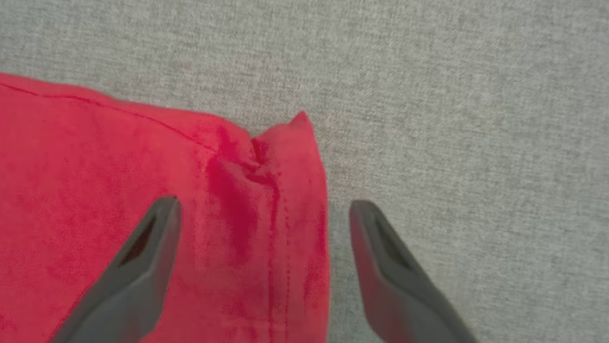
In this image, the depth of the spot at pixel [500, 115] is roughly 0.158 m.
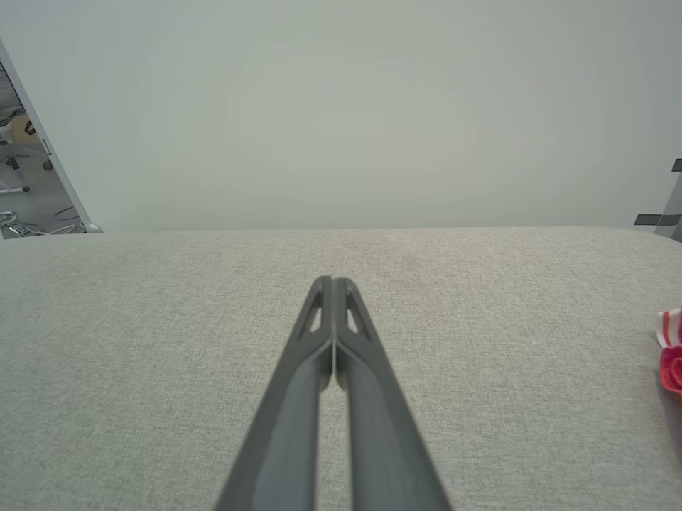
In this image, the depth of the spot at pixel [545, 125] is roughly 0.534 m.
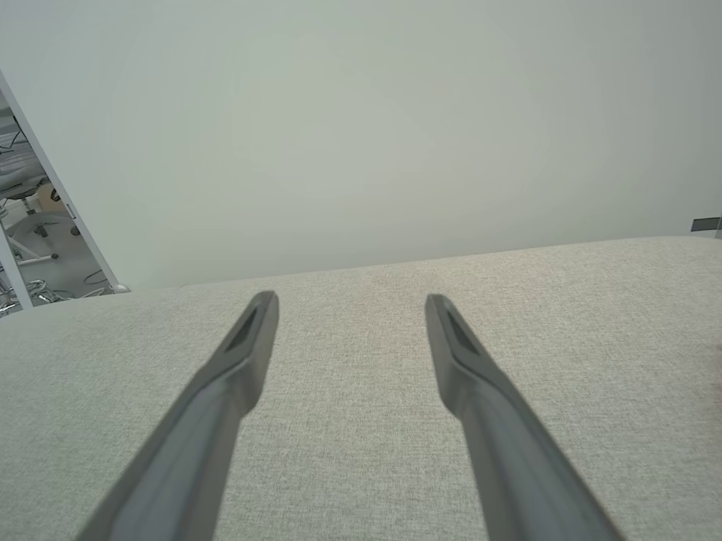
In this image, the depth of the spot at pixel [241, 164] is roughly 0.645 m.
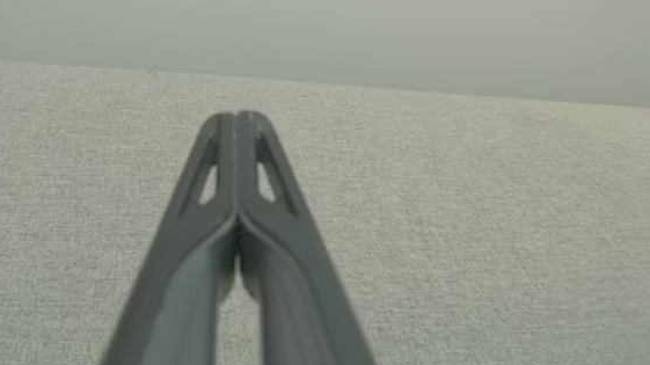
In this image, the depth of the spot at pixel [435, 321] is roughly 0.300 m.
